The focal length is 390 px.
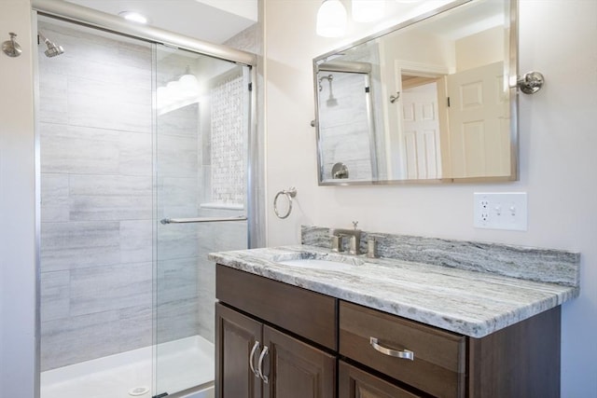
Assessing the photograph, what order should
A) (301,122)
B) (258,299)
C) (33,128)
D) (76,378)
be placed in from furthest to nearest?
(76,378) > (301,122) > (33,128) > (258,299)

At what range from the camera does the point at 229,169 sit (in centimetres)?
232

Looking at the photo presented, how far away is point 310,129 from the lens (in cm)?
198

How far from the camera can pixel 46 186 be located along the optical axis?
2.40m

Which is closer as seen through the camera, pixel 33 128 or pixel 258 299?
pixel 258 299

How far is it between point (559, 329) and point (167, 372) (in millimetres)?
1869

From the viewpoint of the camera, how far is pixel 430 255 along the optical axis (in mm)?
1391

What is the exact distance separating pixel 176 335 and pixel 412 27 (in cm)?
197

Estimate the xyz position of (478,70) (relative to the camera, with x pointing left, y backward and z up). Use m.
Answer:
(-0.58, -1.25, 0.41)

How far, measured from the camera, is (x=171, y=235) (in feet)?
7.11

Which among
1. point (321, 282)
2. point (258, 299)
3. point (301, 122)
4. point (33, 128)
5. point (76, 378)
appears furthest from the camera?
point (76, 378)

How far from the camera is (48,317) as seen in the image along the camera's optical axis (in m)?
2.42

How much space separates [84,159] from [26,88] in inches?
39.0

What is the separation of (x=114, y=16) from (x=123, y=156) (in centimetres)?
106

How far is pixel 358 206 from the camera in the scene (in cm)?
172

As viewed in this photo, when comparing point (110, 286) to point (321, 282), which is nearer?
point (321, 282)

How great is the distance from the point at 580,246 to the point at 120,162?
2578 millimetres

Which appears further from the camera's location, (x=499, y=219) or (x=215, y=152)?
(x=215, y=152)

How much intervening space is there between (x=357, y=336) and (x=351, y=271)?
1.02 feet

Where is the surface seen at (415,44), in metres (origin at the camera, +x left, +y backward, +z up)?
(-0.44, -1.45, 0.58)

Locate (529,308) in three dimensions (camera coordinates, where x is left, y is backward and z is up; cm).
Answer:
(-53, -89, -25)

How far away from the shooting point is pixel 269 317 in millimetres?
1303

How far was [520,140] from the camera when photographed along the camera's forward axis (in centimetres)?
116
